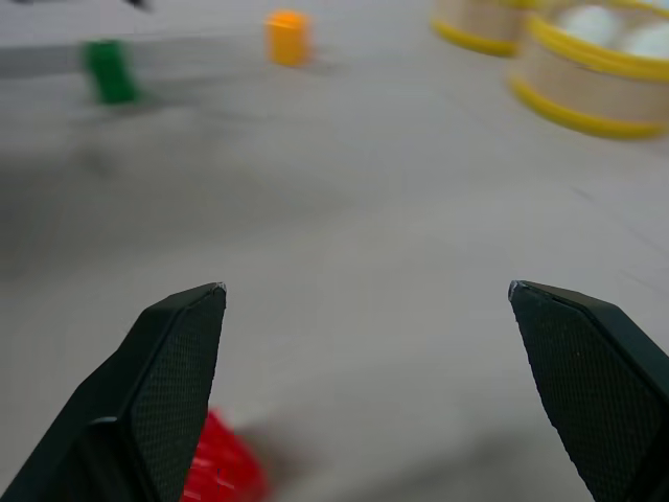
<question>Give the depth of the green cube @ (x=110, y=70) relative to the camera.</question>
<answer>It's about 12.5 inches away.</answer>
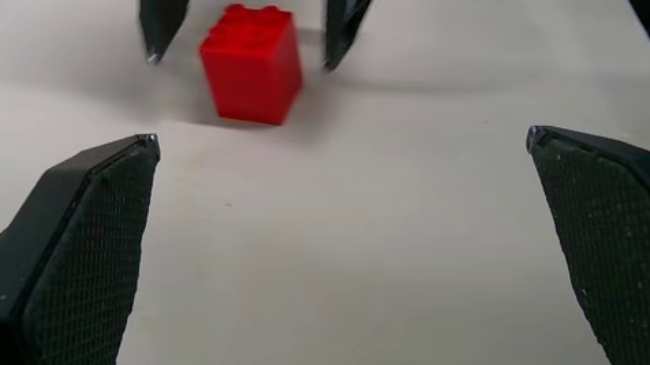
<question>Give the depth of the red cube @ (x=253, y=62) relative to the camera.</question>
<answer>It's about 8.2 inches away.</answer>
